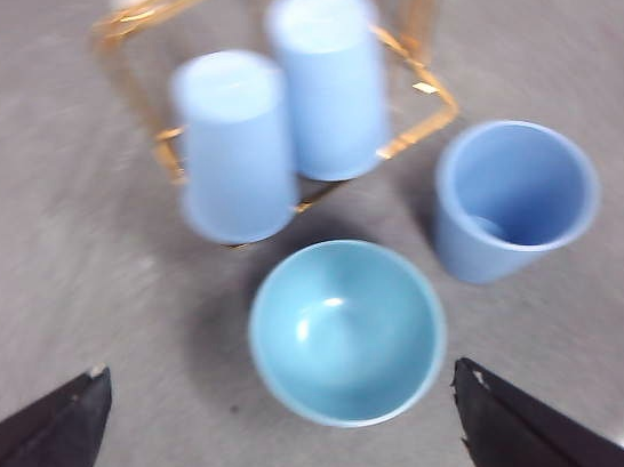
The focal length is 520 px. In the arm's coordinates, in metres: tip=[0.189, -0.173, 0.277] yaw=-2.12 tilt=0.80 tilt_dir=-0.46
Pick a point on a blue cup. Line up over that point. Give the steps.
Blue cup: at (518, 188)
Spot straight below the gripper: (325, 456)
Offset right in the image ≈ 0.140 m
Offset up in the image ≈ 0.163 m
Image right, in the arm's axes = (cos(yaw), sin(yaw)) = (cos(-2.12), sin(-2.12)) = (-0.522, -0.853)
Image up, in the arm's axes = (-sin(yaw), cos(yaw)) = (0.853, -0.522)
Move = offset right * image right + offset up * image up = 0.140 * (-0.522, -0.853) + 0.163 * (0.853, -0.522) = (0.066, -0.205) m
New position = tip + move = (0.189, -0.173) + (0.066, -0.205) = (0.255, -0.378) m
Length of the move = sqrt(0.066^2 + (-0.205)^2) = 0.215 m
Lined up already (within 0.02 m)? 0.215 >= 0.02, so no
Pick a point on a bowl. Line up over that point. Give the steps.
Bowl: at (348, 325)
Spot straight below the gripper: (325, 456)
Offset right in the image ≈ 0.021 m
Offset up in the image ≈ 0.086 m
Image right, in the arm's axes = (cos(yaw), sin(yaw)) = (cos(-2.12), sin(-2.12)) = (-0.522, -0.853)
Image up, in the arm's axes = (-sin(yaw), cos(yaw)) = (0.853, -0.522)
Move = offset right * image right + offset up * image up = 0.021 * (-0.522, -0.853) + 0.086 * (0.853, -0.522) = (0.062, -0.063) m
New position = tip + move = (0.189, -0.173) + (0.062, -0.063) = (0.251, -0.236) m
Length of the move = sqrt(0.062^2 + (-0.063)^2) = 0.088 m
Lined up already (within 0.02 m)? 0.088 >= 0.02, so no
